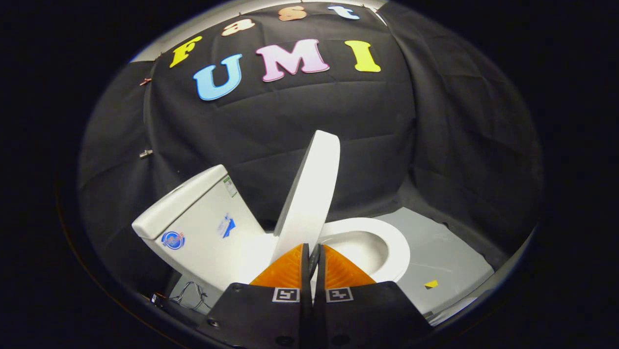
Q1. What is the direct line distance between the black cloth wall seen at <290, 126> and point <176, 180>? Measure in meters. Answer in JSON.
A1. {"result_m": 0.824}

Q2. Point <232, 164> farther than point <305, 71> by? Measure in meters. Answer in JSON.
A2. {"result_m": 0.135}

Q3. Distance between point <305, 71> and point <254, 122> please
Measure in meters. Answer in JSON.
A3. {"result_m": 0.402}

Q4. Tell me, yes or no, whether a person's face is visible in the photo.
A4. No, there isn't one.

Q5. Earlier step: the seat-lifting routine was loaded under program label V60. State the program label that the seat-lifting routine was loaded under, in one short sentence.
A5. The seat-lifting routine was loaded under label V60.

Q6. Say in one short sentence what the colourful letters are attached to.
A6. The colourful letters are on the black cloth backdrop.

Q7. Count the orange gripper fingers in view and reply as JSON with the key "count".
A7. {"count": 2}

